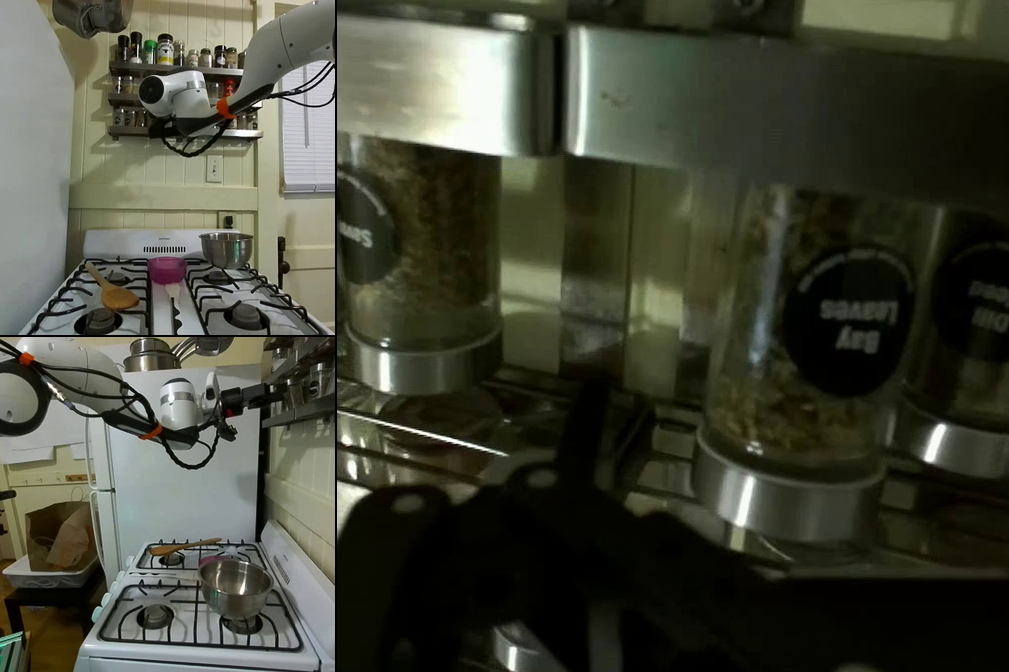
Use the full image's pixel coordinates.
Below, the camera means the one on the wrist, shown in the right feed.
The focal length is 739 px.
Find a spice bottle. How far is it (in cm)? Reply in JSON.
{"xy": [818, 352], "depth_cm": 14.9}
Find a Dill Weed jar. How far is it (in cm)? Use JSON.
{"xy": [989, 312], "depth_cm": 17.2}
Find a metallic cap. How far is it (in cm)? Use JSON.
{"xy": [793, 489], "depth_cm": 15.3}
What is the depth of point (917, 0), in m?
0.197
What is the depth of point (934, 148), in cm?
13.0
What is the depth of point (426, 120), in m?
0.156
